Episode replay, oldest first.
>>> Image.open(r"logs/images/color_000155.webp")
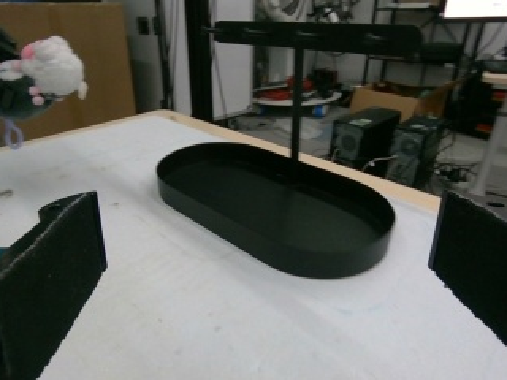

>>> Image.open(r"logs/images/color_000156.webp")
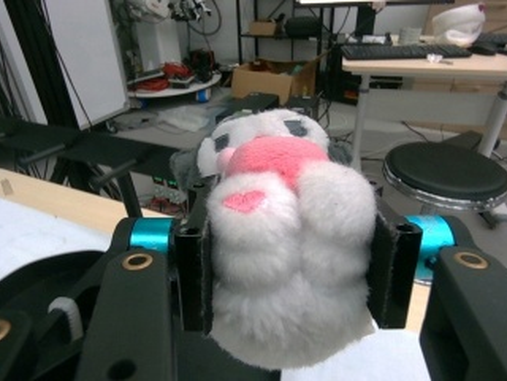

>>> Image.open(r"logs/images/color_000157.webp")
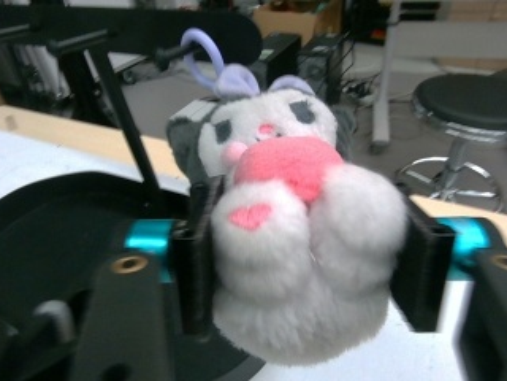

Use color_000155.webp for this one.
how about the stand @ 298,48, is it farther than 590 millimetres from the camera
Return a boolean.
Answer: False
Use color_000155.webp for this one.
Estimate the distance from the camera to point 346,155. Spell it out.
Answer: One thousand seven hundred thirty millimetres.
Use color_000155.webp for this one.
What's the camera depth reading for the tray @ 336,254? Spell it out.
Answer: Two hundred eighty-eight millimetres.
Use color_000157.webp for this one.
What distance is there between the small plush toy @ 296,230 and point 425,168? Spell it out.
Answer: One thousand four hundred nineteen millimetres.
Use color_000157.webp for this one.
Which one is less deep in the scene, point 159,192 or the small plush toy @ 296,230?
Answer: The small plush toy @ 296,230.
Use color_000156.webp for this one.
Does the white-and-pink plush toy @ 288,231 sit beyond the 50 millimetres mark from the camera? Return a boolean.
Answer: True
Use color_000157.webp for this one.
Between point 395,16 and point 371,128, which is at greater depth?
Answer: Point 371,128.
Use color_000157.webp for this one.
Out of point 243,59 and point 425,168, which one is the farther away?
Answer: Point 425,168.
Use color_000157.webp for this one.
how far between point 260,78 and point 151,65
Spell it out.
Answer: One thousand three hundred sixty-three millimetres.
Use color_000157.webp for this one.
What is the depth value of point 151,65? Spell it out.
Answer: Two thousand five hundred forty-two millimetres.
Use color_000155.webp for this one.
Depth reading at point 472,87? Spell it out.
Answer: Two thousand four hundred twenty-nine millimetres.
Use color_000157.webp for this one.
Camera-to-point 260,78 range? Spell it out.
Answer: One thousand five hundred eleven millimetres.
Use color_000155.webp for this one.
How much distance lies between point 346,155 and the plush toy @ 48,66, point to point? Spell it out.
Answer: One thousand five hundred fifty-nine millimetres.
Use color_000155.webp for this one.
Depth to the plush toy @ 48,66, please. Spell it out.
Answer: Three hundred thirteen millimetres.
